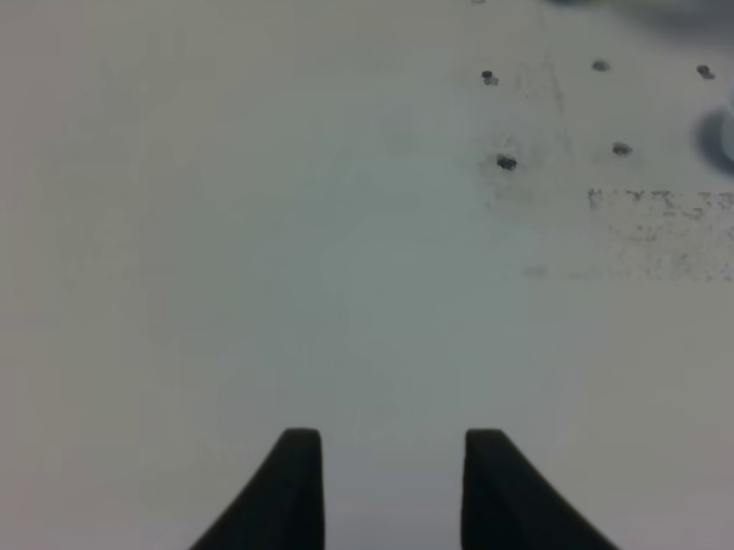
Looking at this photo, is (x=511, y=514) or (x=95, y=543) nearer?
(x=511, y=514)

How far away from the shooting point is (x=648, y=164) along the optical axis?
0.426 m

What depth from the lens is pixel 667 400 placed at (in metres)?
0.350

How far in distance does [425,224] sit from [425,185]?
0.088 feet

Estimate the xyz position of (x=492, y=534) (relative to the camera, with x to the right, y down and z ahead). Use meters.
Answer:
(0.017, 0.035, 0.100)

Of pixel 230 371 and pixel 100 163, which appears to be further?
pixel 100 163

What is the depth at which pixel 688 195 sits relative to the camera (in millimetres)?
415

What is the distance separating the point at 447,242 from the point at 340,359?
8.9cm

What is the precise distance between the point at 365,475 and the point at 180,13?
327 mm

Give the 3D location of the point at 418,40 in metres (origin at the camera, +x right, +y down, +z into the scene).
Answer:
(0.033, -0.151, 0.478)

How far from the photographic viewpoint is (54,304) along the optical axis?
37.1cm

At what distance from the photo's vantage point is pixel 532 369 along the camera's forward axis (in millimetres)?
358

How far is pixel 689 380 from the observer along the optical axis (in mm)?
356

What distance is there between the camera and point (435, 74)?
1.517ft

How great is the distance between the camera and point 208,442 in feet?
1.100

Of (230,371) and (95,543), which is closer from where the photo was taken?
(95,543)

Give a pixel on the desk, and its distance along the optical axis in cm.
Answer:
(227,222), 40.0 cm

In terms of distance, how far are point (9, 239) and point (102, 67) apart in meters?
0.131
